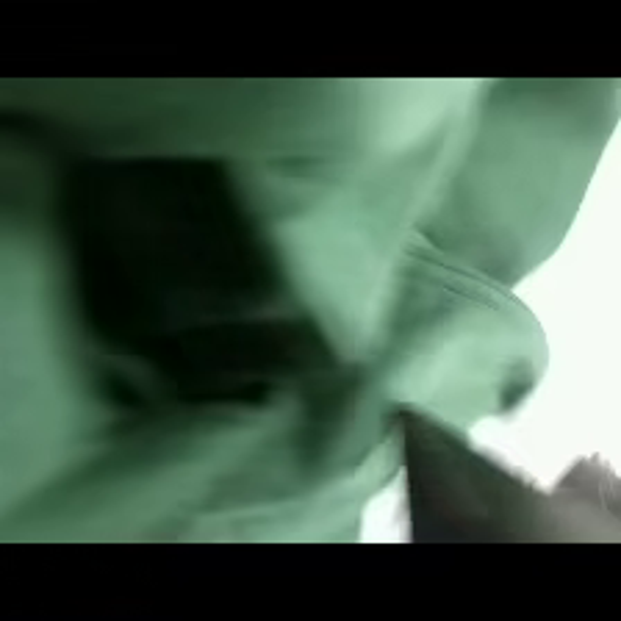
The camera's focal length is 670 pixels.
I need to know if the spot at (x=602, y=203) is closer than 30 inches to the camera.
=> yes
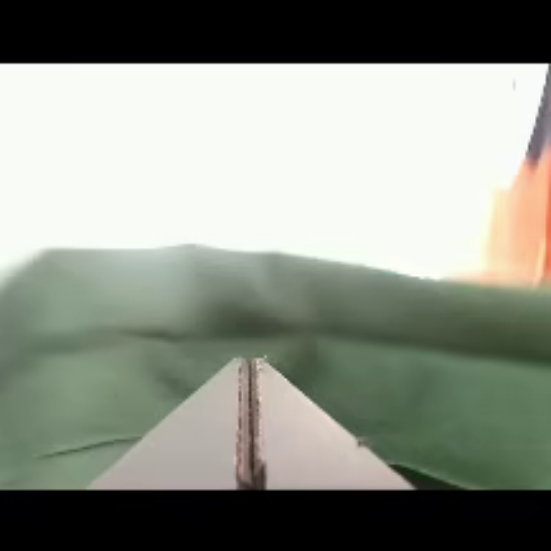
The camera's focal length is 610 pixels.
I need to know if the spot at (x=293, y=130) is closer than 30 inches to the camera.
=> yes
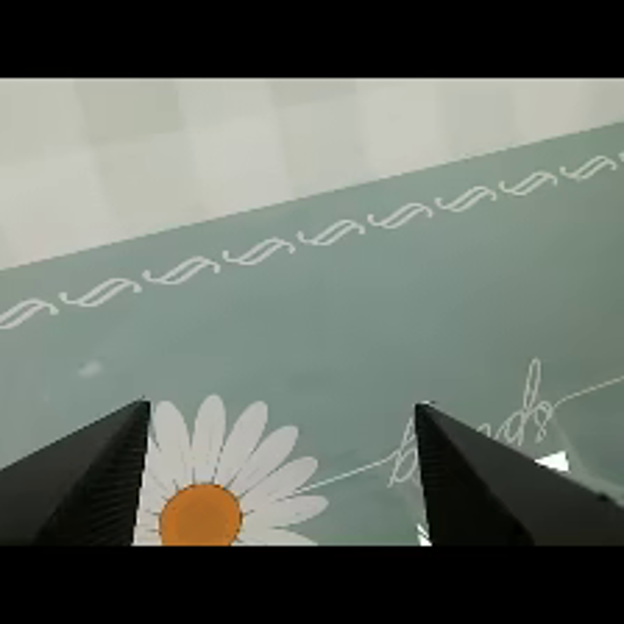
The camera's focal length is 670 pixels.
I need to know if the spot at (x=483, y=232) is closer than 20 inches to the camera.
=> yes
